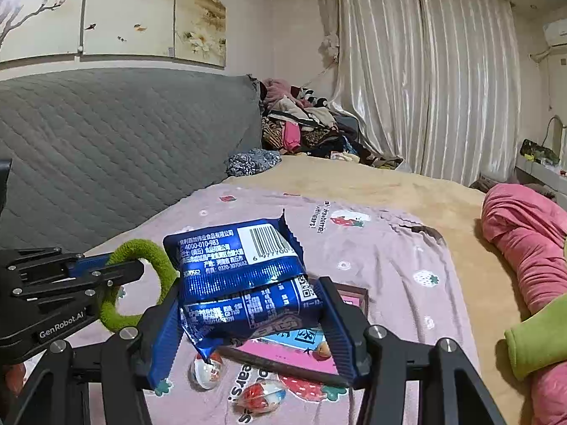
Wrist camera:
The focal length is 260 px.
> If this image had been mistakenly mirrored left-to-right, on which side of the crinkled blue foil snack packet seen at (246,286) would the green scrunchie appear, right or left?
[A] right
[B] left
A
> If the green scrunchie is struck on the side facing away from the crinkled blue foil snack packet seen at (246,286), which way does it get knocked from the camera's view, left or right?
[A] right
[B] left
A
